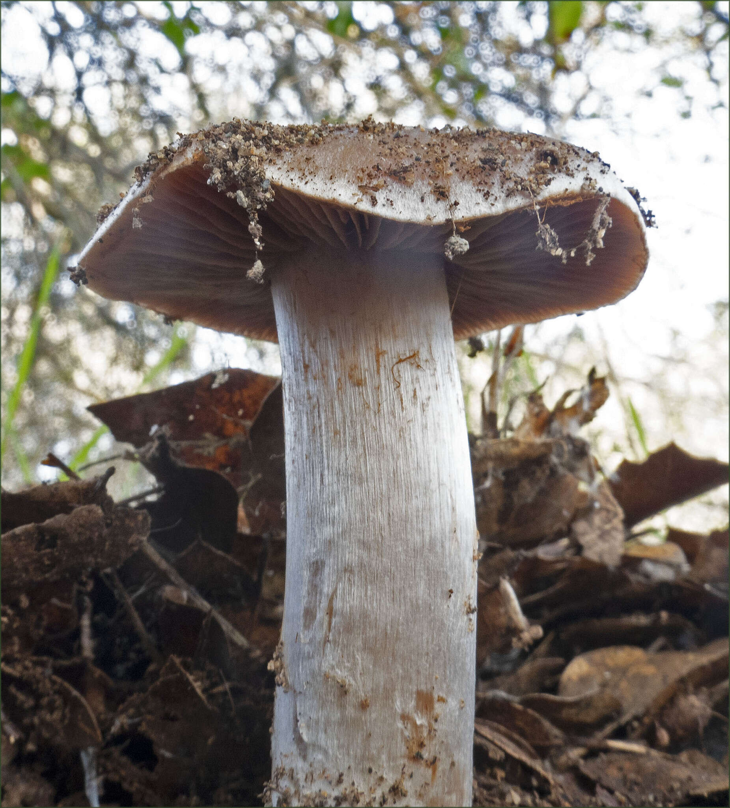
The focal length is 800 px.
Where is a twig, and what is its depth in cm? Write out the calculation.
Location: (198, 599)
Edges: (141, 544), (258, 658)
Apparent size = sqrt((258 - 141)^2 + (658 - 544)^2) = 163 px
Actual size ≈ 2.7 cm
Depth = focal length * actual size / apparent size = 800 * 2.7 / 163 = 13.3 cm
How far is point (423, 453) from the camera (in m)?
0.12
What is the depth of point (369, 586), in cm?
11.1
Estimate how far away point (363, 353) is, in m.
0.12
